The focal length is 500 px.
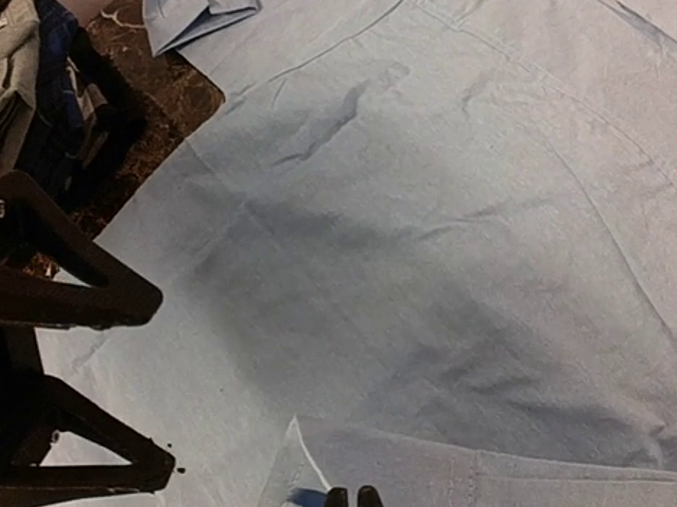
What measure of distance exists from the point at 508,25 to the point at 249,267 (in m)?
0.241

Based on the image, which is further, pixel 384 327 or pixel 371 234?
pixel 371 234

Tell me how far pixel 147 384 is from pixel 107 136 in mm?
212

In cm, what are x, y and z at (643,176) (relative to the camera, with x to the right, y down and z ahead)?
(17.3, -4.4, 24.2)

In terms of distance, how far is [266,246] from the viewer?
30.9cm

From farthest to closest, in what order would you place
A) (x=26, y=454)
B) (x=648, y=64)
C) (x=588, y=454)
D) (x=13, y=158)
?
(x=13, y=158) > (x=648, y=64) > (x=588, y=454) > (x=26, y=454)

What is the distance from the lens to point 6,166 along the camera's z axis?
32.5 centimetres

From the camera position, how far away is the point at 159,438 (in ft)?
0.924

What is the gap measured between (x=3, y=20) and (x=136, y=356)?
1.113 feet

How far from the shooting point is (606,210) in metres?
0.245

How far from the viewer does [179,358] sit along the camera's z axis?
298mm

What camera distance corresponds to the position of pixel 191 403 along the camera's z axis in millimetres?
285

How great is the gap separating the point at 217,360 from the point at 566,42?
306 mm

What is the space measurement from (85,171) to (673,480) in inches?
18.19

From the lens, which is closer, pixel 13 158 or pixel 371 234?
pixel 371 234

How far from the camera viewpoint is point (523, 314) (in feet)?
0.803

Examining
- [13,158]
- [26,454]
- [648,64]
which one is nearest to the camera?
[26,454]

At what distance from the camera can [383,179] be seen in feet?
0.984

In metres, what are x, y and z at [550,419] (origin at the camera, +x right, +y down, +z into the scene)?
(0.105, 0.082, 0.220)

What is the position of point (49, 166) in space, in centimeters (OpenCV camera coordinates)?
(-23.0, -6.9, 34.4)

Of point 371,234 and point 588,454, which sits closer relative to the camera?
point 588,454

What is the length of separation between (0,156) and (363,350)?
311 mm

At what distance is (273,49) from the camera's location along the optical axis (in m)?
0.381
